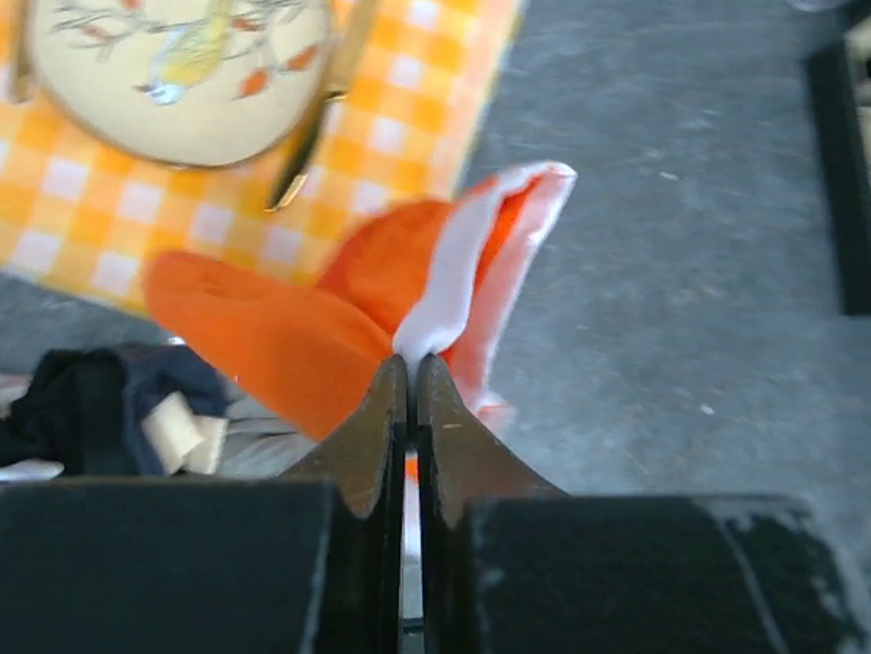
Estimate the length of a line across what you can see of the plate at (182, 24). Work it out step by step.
Actual size ≈ 20.3 cm
Opposite edges: (27, 39), (330, 39)
Size in the image = 330 - 27 = 303 px
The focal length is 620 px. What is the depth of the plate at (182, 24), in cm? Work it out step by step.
Distance from the camera = focal length × actual size / size in the image = 620 × 20.3 / 303 = 41.5 cm
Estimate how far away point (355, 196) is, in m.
0.46
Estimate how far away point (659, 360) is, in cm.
51.5
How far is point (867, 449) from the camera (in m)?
0.56
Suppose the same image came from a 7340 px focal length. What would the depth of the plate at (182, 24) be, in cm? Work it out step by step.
Distance from the camera = focal length × actual size / size in the image = 7340 × 20.3 / 303 = 491.8 cm
